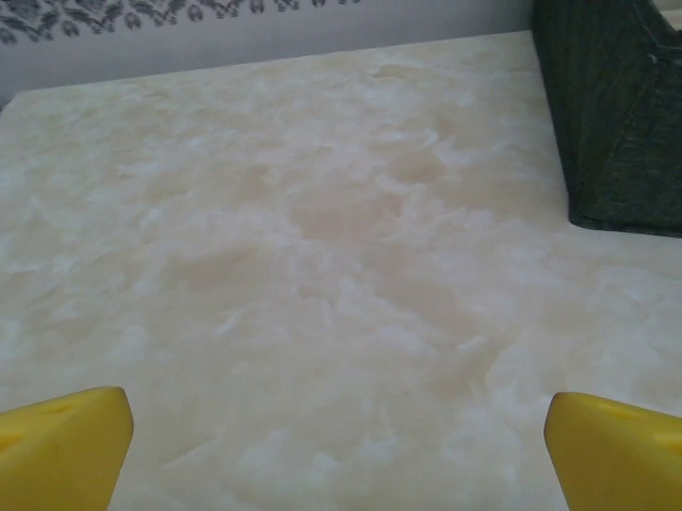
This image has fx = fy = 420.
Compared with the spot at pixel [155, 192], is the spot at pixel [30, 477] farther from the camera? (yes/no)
no
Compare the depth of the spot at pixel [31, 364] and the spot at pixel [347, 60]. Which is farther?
the spot at pixel [347, 60]
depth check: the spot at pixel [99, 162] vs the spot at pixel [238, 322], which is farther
the spot at pixel [99, 162]
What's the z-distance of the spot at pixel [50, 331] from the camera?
216 mm
